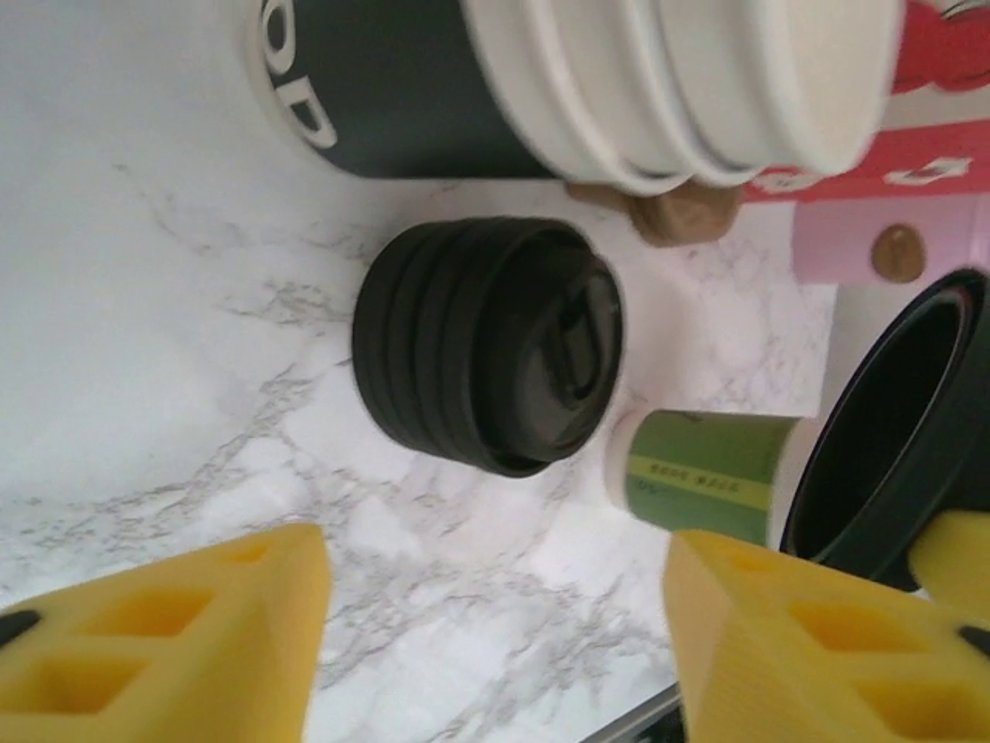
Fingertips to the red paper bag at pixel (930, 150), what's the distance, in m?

The separation between the fingertips and the red paper bag measures 0.324 metres.

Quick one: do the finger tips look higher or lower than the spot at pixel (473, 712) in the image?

The finger tips are higher in the image.

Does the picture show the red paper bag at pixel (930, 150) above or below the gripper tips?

In the picture, the red paper bag at pixel (930, 150) is above the gripper tips.

